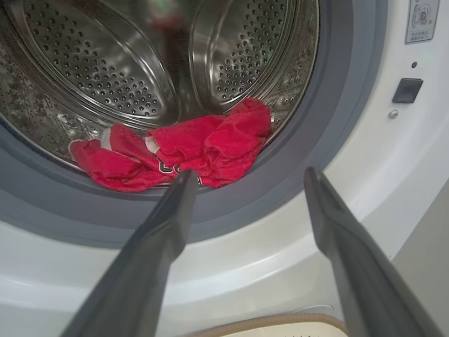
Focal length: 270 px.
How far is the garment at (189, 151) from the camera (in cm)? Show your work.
Physical span ≈ 20.3 cm
Edges: (87, 172), (269, 135)
Span in the image = √((269 - 87)² + (172 - 135)²) = 186 px
Depth = focal length × physical span / span in the image = 270 × 20.3 / 186 = 29.5 cm
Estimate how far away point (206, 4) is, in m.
0.444
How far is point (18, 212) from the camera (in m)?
0.209
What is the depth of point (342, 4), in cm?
18.8
